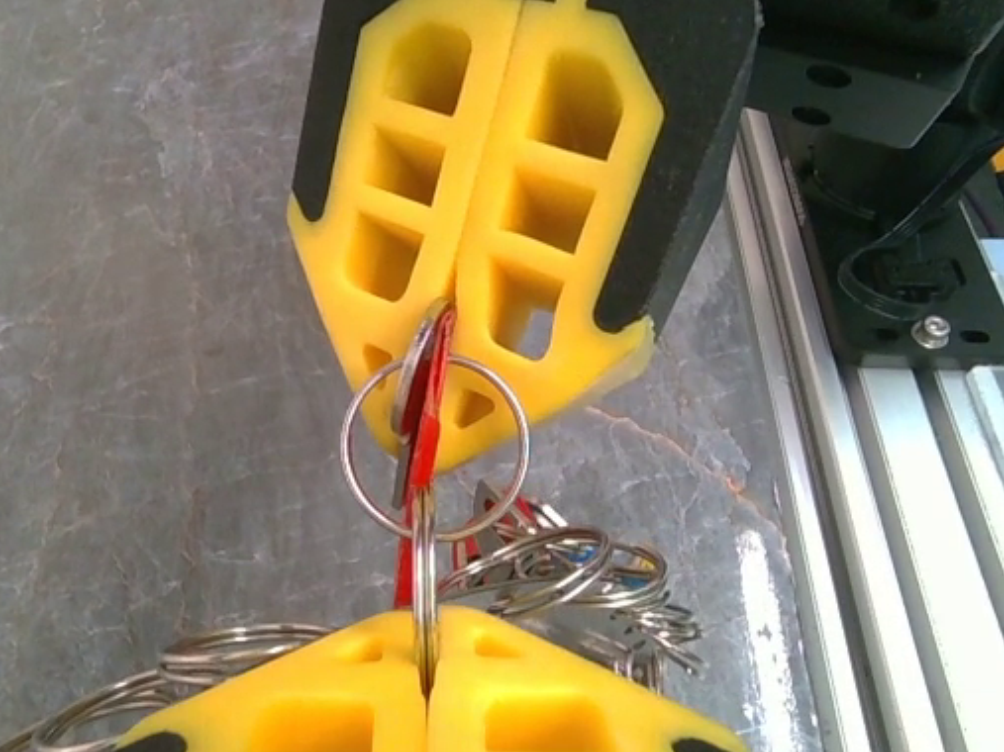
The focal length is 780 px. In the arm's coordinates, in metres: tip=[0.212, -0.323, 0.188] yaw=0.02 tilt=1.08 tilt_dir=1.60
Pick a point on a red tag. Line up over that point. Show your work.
Red tag: at (422, 430)
Where the gripper would land: (425, 650)
Error right in the picture ≈ 0.000 m
Error up in the picture ≈ 0.023 m
Picture right, in the arm's axes = (cos(yaw), sin(yaw)) = (cos(0.02), sin(0.02)) = (1.000, 0.020)
Picture up, in the arm's axes = (-sin(yaw), cos(yaw)) = (-0.020, 1.000)
Move = error right × picture right + error up × picture up = 0.000 × (1.000, 0.020) + 0.023 × (-0.020, 1.000) = (0.000, 0.023) m
New position = tip + move = (0.212, -0.323) + (0.000, 0.023) = (0.212, -0.300) m
Length of the move = √(0.000² + 0.023²) = 0.023 m
Lined up already (within 0.02 m)? 0.023 ≥ 0.02, so no
